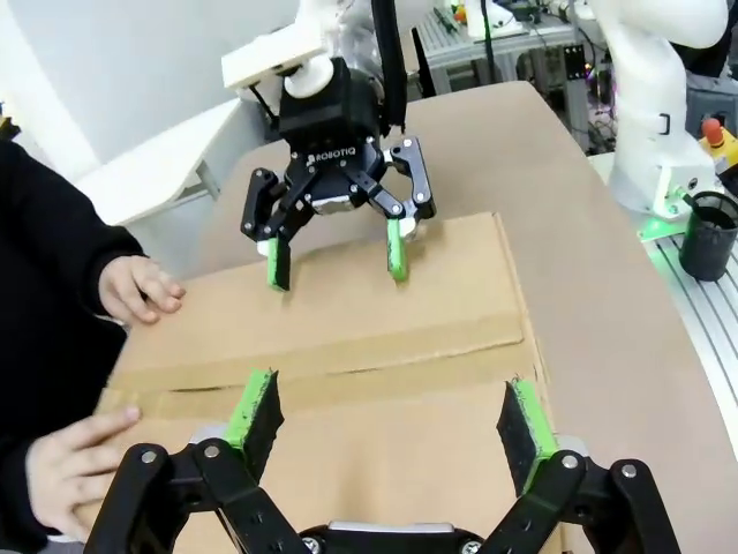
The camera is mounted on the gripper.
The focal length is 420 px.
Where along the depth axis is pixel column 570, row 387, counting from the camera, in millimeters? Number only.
306

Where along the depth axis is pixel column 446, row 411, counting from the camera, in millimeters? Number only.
222

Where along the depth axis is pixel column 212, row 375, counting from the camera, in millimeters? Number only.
287

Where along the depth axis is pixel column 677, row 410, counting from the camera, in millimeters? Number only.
255

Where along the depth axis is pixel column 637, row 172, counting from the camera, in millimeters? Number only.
527

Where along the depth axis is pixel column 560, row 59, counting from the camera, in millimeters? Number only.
1344

